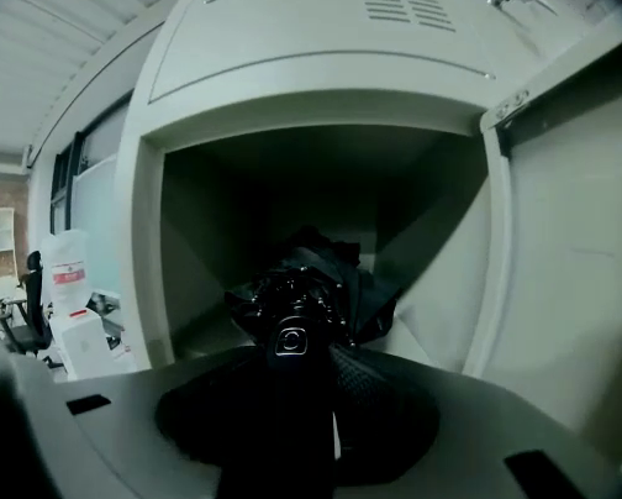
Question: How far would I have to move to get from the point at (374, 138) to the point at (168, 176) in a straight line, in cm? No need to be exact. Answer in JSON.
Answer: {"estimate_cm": 24}

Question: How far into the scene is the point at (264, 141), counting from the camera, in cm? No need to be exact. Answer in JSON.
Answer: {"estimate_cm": 21}

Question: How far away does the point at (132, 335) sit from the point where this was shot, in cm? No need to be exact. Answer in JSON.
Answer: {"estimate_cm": 12}

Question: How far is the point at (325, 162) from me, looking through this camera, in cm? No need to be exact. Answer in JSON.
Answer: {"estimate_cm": 29}

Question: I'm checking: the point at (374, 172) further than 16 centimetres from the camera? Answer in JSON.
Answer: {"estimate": true}

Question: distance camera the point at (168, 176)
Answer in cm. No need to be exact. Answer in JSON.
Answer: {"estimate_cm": 17}

